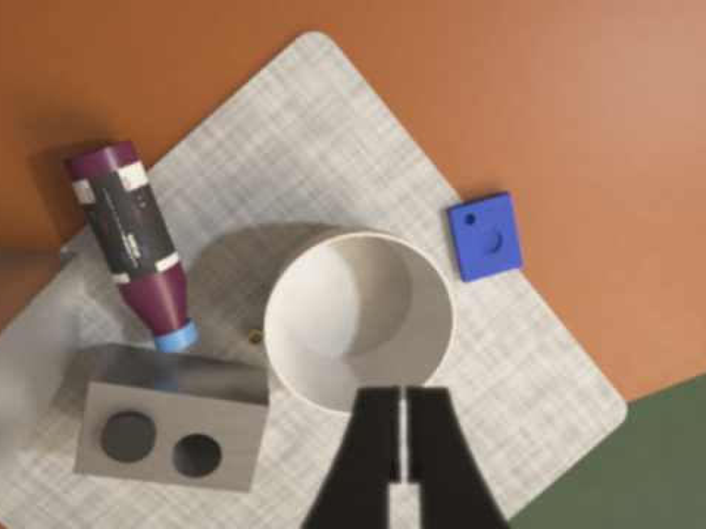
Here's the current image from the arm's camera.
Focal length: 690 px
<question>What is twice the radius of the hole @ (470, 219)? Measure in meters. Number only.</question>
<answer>0.01</answer>
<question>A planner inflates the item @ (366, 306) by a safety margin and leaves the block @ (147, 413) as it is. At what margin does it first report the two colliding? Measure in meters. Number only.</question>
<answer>0.02</answer>
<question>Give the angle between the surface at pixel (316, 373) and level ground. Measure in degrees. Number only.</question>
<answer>78</answer>
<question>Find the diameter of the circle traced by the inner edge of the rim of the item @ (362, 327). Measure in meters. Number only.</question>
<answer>0.13</answer>
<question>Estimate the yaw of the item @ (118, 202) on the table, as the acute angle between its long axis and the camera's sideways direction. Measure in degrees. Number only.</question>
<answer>73</answer>
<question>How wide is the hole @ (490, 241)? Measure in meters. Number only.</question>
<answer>0.02</answer>
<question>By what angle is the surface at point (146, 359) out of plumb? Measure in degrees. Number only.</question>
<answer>0</answer>
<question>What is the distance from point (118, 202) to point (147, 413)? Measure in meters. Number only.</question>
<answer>0.14</answer>
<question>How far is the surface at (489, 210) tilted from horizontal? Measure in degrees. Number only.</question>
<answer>0</answer>
